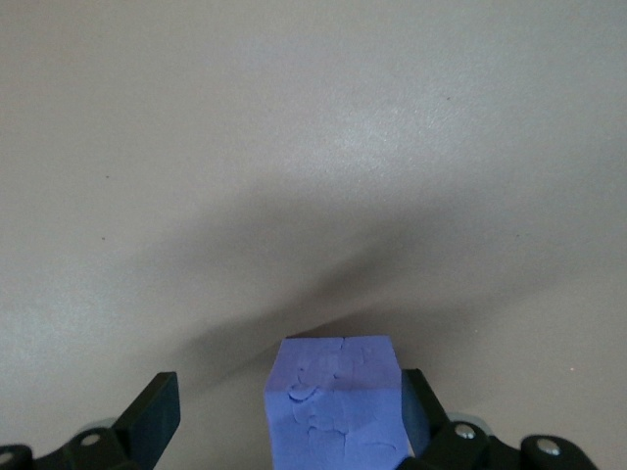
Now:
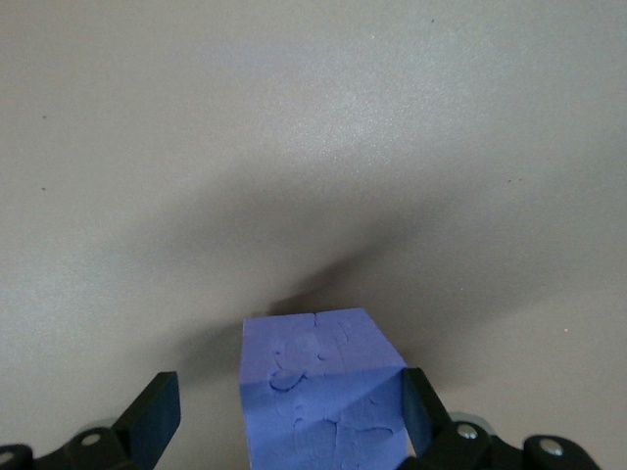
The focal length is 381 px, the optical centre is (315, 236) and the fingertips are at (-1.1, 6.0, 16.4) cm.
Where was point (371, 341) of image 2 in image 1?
[384, 365]
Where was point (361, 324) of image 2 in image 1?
[381, 350]
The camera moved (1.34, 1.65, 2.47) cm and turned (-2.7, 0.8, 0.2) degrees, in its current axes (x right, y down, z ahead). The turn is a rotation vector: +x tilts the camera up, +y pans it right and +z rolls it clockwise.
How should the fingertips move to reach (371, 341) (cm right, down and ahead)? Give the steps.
Match in image 1: (384, 365)
Lens distortion: small
With the camera's turn undone = (384, 365) rotated by (2.7, -0.8, -0.2) degrees = (378, 345)
Disparity in x = 378 - 371 = 7 px, too small to triangulate
Depth ≈ 16.0 cm
Right of the camera = (x - centre x) * depth / focal length = (371 - 315) * 16.0 / 381 = 2.4 cm
Down from the camera = (y - centre y) * depth / focal length = (341 - 236) * 16.0 / 381 = 4.4 cm
Offset = (right, down, depth) - fingertips = (2.4, 4.4, 16.0) - (-1.1, 6.0, 16.4) = (3.5, -1.6, -0.4) cm
Between the fingers? maybe
